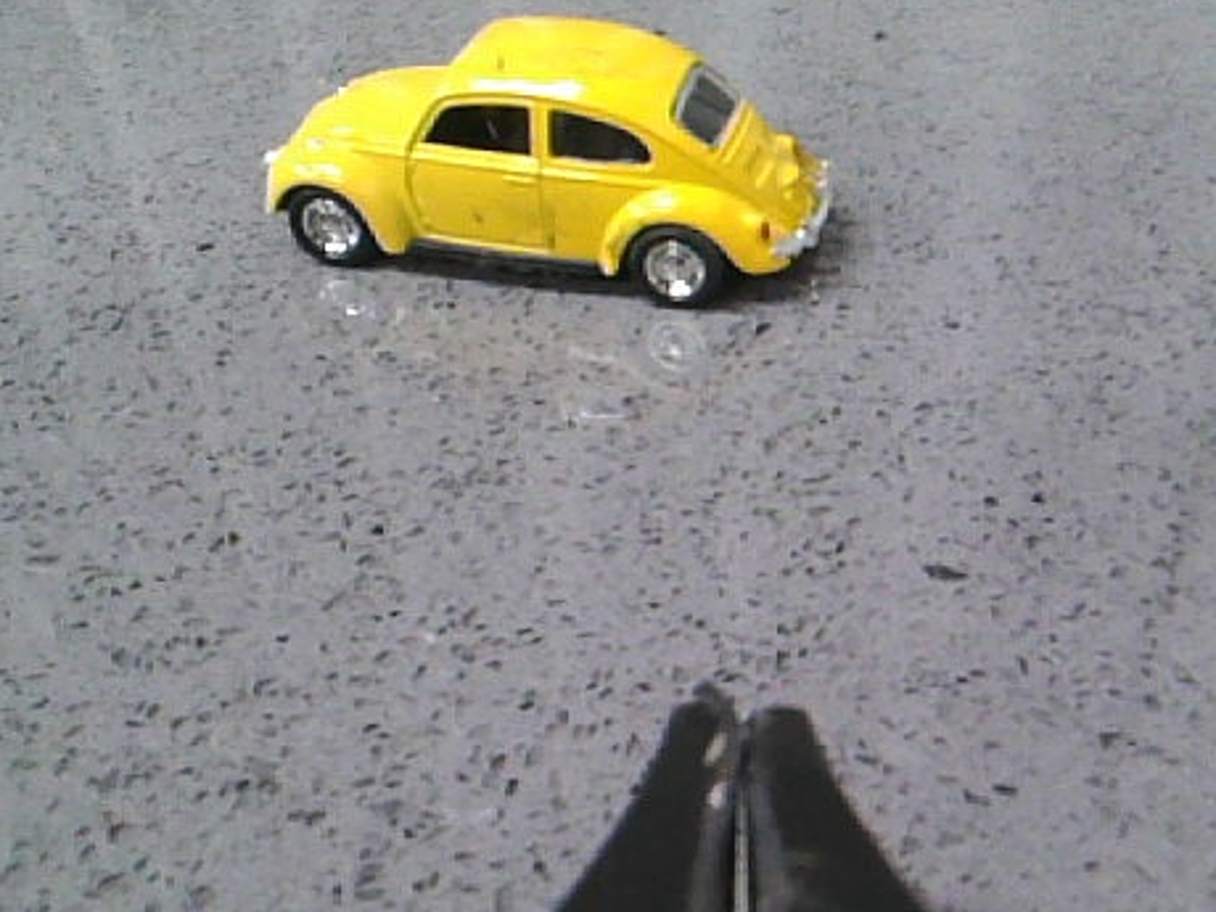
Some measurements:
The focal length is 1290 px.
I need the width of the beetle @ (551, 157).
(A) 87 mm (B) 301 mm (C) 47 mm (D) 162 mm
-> (C) 47 mm
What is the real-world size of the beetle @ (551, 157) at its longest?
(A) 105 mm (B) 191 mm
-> (A) 105 mm
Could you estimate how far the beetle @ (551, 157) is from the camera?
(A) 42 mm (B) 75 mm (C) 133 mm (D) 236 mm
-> (D) 236 mm
